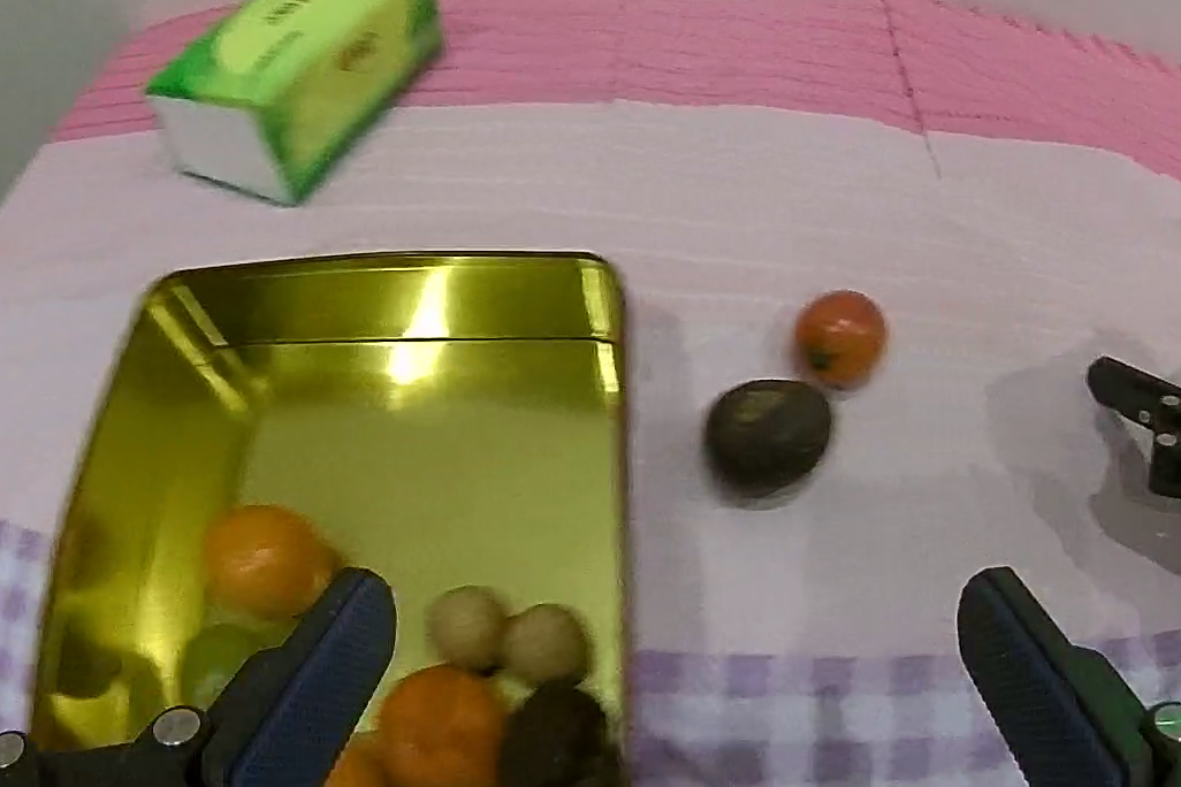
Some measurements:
If the camera stays put, does the orange-red tomato @ column 844, row 326 need to go right or left to end up horizontally centred?
left
Based on the image, is the orange-red tomato @ column 844, row 326 less than 0.016 metres across?
No.
